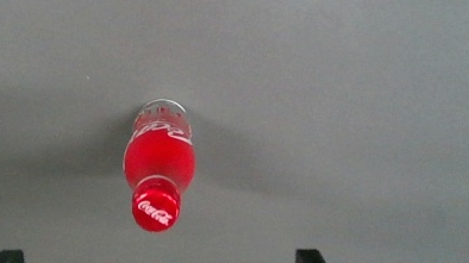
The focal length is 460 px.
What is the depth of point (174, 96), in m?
0.431
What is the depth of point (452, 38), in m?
0.430
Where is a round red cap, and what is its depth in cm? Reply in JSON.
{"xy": [156, 206], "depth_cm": 25.3}
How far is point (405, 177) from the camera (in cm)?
45.7
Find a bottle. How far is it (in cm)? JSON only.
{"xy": [158, 160], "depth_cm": 29.6}
